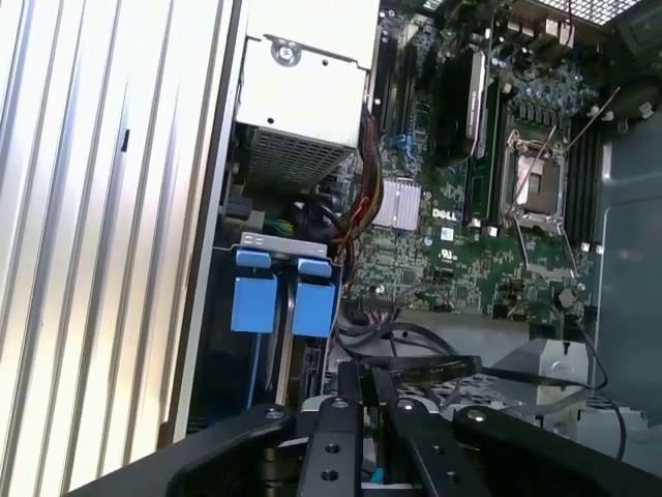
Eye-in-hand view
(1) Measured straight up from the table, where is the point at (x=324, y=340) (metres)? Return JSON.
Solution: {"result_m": 0.163}
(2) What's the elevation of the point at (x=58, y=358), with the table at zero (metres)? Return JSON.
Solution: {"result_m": 0.000}
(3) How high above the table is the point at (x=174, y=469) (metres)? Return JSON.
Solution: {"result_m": 0.281}
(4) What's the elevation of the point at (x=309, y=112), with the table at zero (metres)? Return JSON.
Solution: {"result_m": 0.177}
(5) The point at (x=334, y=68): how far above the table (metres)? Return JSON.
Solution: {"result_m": 0.178}
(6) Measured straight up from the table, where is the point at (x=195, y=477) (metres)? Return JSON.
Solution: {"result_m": 0.280}
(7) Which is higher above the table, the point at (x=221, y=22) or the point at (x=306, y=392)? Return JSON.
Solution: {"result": "point at (x=306, y=392)"}
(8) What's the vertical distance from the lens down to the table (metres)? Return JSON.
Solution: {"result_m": 0.369}
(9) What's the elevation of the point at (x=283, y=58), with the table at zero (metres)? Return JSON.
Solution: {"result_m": 0.176}
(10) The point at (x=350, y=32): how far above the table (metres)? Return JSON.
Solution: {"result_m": 0.178}
